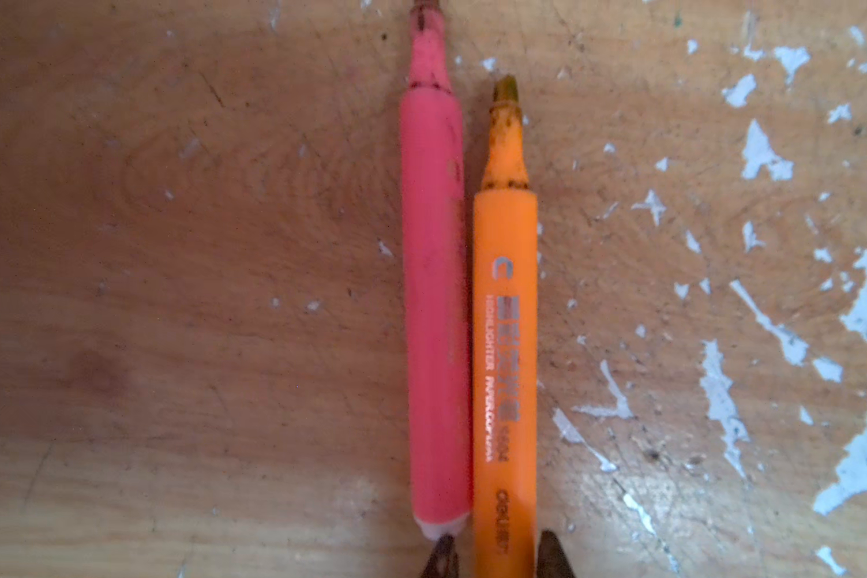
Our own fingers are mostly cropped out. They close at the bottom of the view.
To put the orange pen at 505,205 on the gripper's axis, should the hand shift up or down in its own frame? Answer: up
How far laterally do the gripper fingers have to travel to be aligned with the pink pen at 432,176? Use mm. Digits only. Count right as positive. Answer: -12
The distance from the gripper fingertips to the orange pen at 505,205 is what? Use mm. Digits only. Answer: 78
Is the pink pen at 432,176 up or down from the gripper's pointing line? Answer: up
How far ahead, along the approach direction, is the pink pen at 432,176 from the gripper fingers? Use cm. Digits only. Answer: 3.3
